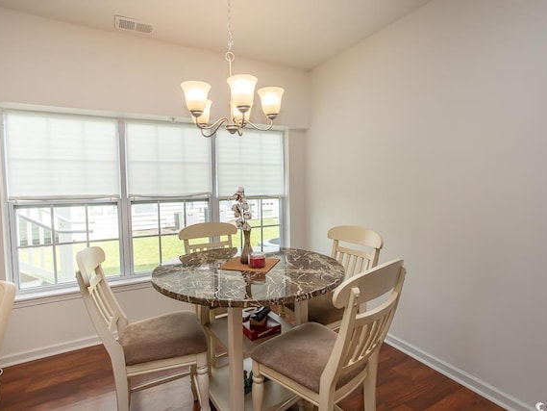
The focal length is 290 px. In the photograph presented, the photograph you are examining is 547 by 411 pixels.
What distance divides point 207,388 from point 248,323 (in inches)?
17.8

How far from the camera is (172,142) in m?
2.84

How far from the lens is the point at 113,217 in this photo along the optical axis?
266 cm

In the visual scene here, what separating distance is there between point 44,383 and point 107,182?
1574 millimetres

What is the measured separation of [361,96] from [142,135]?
2.08m

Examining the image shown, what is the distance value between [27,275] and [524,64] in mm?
3807

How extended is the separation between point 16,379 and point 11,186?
1.44 meters

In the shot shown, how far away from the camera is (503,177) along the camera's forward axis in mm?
1784

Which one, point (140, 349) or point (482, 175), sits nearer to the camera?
point (140, 349)

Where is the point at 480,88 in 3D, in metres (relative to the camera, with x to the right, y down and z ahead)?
(1.30, -0.74, 1.87)

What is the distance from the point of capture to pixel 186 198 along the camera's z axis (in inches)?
116

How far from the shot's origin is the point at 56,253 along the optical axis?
2.47 metres

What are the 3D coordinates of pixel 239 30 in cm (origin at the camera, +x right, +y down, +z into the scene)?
(-28, -146, 242)

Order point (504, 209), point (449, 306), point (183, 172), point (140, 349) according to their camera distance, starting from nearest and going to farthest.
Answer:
1. point (140, 349)
2. point (504, 209)
3. point (449, 306)
4. point (183, 172)

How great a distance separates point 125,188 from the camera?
8.74 ft

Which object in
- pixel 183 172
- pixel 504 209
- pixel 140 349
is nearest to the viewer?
pixel 140 349

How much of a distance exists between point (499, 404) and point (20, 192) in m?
3.68

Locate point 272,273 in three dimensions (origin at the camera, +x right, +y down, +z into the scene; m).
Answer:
(-0.01, 0.38, 1.61)

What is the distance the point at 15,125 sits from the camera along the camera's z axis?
2.26 metres

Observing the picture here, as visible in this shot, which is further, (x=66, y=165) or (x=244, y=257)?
(x=66, y=165)

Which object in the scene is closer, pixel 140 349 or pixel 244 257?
pixel 140 349

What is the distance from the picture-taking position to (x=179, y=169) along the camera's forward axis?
287cm

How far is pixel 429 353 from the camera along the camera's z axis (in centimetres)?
223
